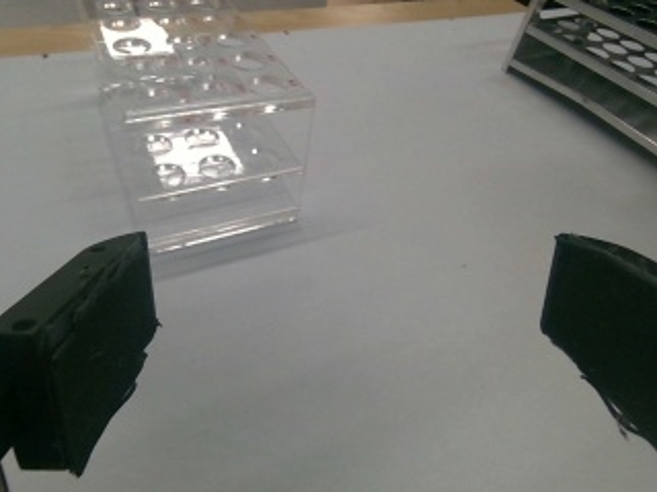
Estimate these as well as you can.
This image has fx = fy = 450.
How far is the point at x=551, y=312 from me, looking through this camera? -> 98 millimetres
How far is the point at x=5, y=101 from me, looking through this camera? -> 271 millimetres
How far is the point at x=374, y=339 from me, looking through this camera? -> 196 millimetres
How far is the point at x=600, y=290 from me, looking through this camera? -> 86 millimetres
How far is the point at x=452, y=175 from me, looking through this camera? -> 291 millimetres
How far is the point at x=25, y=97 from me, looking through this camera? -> 278 millimetres
